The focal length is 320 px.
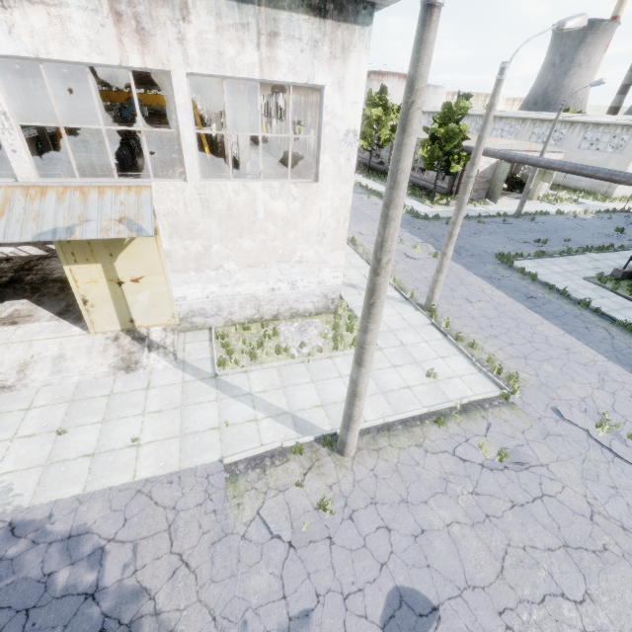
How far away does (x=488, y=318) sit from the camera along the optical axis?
47.0ft

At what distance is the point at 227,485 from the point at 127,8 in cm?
1113

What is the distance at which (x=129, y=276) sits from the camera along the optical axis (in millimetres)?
10312

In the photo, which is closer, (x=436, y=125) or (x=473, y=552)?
(x=473, y=552)

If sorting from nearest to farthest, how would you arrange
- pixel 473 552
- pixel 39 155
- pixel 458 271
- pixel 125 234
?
pixel 473 552 → pixel 125 234 → pixel 458 271 → pixel 39 155

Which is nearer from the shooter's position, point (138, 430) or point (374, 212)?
point (138, 430)

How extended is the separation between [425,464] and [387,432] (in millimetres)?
1234

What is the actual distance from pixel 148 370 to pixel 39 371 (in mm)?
3143

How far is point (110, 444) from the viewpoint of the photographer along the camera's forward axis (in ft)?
26.5

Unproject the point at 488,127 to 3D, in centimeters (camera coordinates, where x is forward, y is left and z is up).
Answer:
(1055, -575, 628)

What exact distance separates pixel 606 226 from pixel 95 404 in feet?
131

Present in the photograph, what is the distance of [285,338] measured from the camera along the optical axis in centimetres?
1216

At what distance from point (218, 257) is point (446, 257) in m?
9.01

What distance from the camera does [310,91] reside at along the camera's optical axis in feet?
43.0

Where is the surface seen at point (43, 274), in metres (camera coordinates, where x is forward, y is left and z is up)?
(14.30, 12.31, 1.90)

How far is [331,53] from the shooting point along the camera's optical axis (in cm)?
874

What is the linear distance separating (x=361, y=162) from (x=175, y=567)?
50.3 m

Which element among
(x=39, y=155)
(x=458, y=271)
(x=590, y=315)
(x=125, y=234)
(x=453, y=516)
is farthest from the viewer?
(x=39, y=155)

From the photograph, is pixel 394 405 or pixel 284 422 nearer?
pixel 284 422

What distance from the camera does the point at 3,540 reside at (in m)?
6.24

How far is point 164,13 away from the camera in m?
7.35

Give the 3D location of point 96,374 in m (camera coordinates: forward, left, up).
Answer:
(9.96, 6.93, -1.85)

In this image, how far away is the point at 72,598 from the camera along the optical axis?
5594 millimetres
